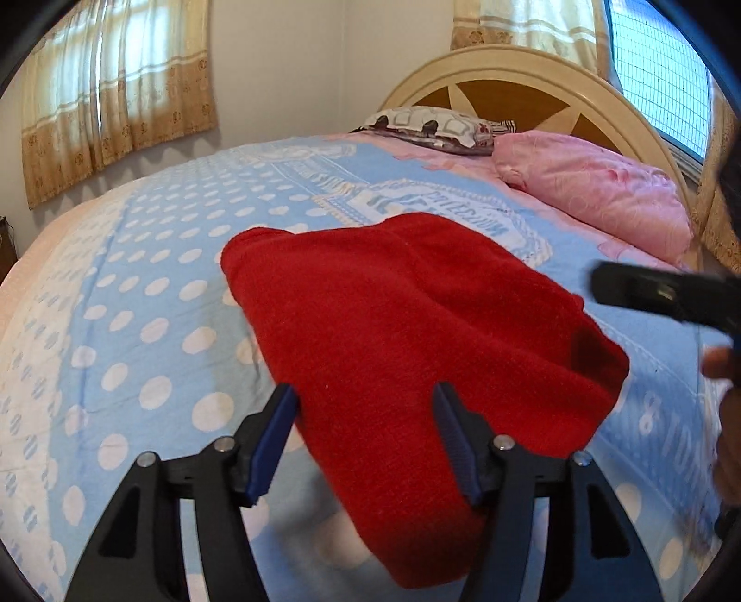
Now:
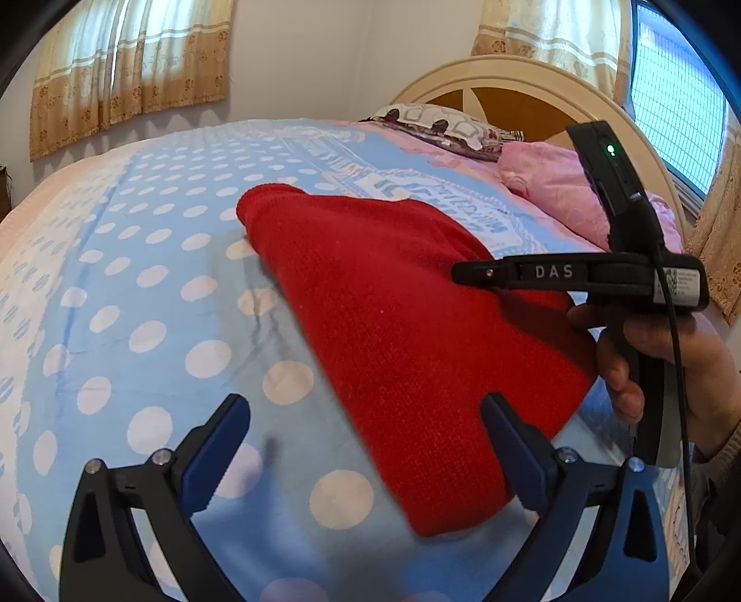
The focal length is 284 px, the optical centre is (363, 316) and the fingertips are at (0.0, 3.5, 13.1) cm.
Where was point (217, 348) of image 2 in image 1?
[220, 400]
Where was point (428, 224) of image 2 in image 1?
[420, 246]
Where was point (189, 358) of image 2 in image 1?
[195, 412]
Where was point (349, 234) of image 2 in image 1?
[334, 274]
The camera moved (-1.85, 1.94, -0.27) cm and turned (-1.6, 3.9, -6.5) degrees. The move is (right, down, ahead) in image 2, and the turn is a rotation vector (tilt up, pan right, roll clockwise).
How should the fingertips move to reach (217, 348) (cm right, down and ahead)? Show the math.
Same point in image 1: (220, 400)
Lens distortion: too large to triangulate
Estimated depth ~ 16.3 cm
Right of the camera ~ -9.3 cm
Down from the camera ~ 2.0 cm
Offset = (right, down, depth) - fingertips = (-9.3, 2.0, 16.3) - (0.0, 3.5, 13.1) = (-9.3, -1.5, 3.2) cm
Would closing now pinch that exact spot? no
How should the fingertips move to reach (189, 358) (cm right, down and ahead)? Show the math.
Same point in image 1: (195, 412)
Lens distortion: too large to triangulate
Estimated depth ~ 15.3 cm
Right of the camera ~ -10.9 cm
Down from the camera ~ 2.6 cm
Offset = (right, down, depth) - fingertips = (-10.9, 2.6, 15.3) - (0.0, 3.5, 13.1) = (-10.9, -0.9, 2.2) cm
Would closing now pinch that exact spot? no
